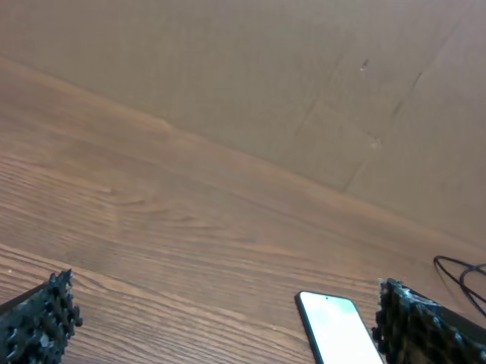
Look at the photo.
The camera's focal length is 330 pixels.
Query: Please state the horizontal and vertical adjustment that aligns the gripper's axis with the phone. I need it in inches. Use a full sentence.
Result: Aligning the claw with the phone in the tool frame takes 4.4 in to the right and 8.4 in down.
Query: Tell me whether the jaws would still fall short of the phone once pushed 3.4 in along their axis. Return a boolean.
Result: true
